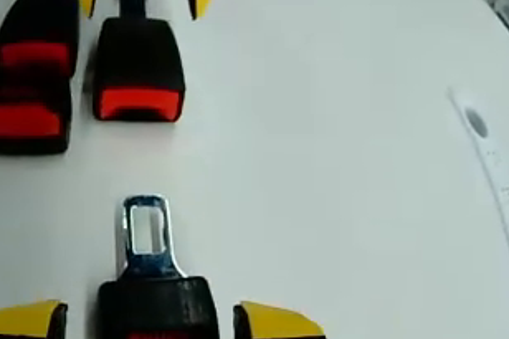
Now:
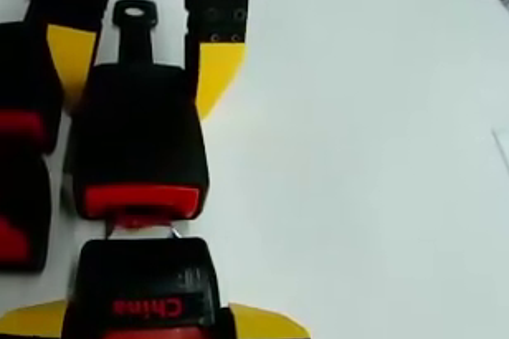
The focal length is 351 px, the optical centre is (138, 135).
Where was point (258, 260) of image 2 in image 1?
[229, 151]
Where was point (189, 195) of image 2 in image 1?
[172, 99]
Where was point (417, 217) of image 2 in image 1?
[368, 138]
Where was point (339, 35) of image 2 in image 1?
[301, 4]
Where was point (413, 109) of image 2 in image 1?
[366, 61]
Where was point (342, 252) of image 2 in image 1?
[299, 153]
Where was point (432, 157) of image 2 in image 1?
[383, 97]
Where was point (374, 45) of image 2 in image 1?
[333, 12]
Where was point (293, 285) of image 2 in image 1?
[258, 172]
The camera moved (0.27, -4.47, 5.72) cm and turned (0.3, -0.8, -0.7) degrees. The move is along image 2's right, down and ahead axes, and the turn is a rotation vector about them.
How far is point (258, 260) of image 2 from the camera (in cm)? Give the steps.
Match in image 1: (229, 151)
Lens distortion: too large to triangulate
Estimated depth ≈ 14.4 cm
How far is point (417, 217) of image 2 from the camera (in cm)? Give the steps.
Match in image 1: (368, 138)
Lens distortion: too large to triangulate
Estimated depth ≈ 15.9 cm
